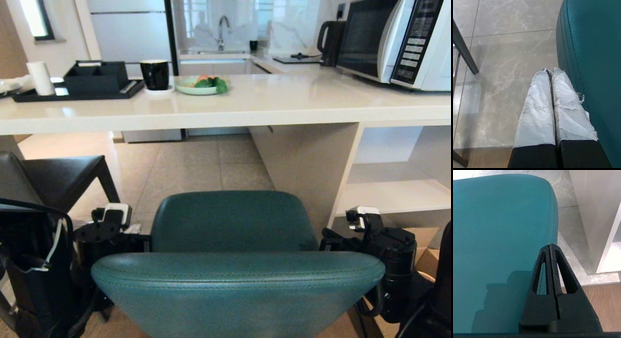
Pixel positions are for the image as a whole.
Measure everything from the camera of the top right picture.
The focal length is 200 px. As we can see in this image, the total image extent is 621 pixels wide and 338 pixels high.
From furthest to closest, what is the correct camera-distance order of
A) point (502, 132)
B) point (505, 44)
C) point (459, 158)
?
point (505, 44), point (502, 132), point (459, 158)

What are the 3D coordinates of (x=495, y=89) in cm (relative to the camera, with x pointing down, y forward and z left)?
(2.4, 88.6, 18.5)

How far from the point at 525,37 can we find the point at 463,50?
370 mm

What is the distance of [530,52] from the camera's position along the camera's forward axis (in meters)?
1.00

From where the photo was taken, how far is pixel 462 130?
78.4cm

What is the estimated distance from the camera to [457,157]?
2.056ft

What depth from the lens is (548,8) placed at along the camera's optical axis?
118.6 cm

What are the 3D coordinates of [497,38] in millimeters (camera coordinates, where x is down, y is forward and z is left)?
(-245, 1072, 215)

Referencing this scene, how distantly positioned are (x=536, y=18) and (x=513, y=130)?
66.4 centimetres

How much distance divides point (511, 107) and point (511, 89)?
90mm

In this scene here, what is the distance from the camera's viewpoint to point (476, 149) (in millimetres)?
741

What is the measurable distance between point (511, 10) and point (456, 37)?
0.55m

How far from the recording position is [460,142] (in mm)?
757

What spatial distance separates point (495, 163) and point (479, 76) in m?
0.41

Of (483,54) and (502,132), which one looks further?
(483,54)

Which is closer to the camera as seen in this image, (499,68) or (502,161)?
(502,161)

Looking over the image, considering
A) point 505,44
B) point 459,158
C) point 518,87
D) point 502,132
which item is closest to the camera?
point 459,158

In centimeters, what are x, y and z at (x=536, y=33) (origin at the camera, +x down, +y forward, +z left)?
(-27.0, 107.4, 0.4)

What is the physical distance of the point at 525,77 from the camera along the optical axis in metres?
0.92

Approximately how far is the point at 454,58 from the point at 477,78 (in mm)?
195

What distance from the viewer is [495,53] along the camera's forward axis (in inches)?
39.68

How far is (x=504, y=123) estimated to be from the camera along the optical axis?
2.600 ft

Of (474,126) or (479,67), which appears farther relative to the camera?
(479,67)
